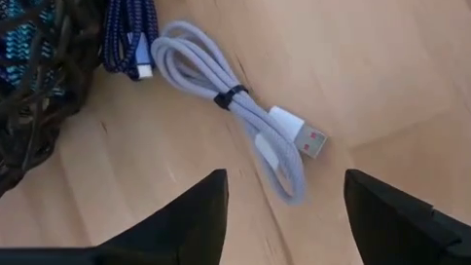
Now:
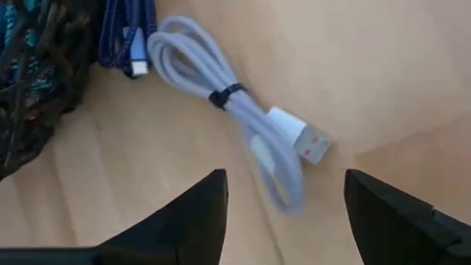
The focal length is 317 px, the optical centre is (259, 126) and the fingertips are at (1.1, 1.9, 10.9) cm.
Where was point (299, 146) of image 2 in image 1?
[298, 142]
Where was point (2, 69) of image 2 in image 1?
[25, 83]
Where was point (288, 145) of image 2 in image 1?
[289, 142]
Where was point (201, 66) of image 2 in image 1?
[205, 69]
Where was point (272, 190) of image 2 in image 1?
[275, 182]
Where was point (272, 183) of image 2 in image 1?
[276, 177]
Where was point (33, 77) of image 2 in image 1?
[50, 87]
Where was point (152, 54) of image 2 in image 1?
[156, 57]
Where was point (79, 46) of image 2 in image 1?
[86, 53]
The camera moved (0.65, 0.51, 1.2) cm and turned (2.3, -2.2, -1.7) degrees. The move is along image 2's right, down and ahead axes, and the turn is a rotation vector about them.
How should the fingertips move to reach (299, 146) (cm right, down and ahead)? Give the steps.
Same point in image 1: (298, 142)
Lens distortion: small
Corrected for the turn = (298, 142) rotated by (-2.3, 2.2, 1.7) degrees = (310, 156)
Shift in x = 310 - 299 = 11 px
Pixels from centre = 310 - 259 = 51 px
Depth = (focal length * move right - pixels from centre * move ahead) / shift = (317 * 0.65 - 51 * 1.2) / 11 = (206.05 - 61.2) / 11 = 144.85 / 11 = 13.2 cm
Right of the camera = (x - centre x) * depth / focal length = (299 - 259) * 13.2 / 317 = 1.7 cm
Down from the camera = (y - centre y) * depth / focal length = (146 - 126) * 13.2 / 317 = 0.8 cm
From the fingertips = (right, down, depth) - fingertips = (1.7, 0.8, 13.2) - (1.1, 1.9, 10.9) = (0.6, -1.1, 2.3) cm
Between the fingers? no
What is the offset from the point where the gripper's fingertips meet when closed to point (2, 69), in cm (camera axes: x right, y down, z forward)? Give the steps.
Same point in image 1: (25, 83)
Lens distortion: small
Corrected for the turn = (25, 83) rotated by (-2.3, 2.2, 1.7) degrees = (46, 90)
Shift in x = 46 - 2 = 44 px
Pixels from centre = 46 - 259 = -213 px
Depth = (focal length * move right - pixels from centre * move ahead) / shift = (317 * 0.65 - (-213) * 1.2) / 44 = (206.05 - (-255.6)) / 44 = 461.65 / 44 = 10.5 cm
Right of the camera: about -8.7 cm
Down from the camera: about -1.9 cm
From the fingertips = (right, down, depth) - fingertips = (-8.7, -1.9, 10.5) - (1.1, 1.9, 10.9) = (-9.8, -3.8, -0.4) cm
Between the fingers? no
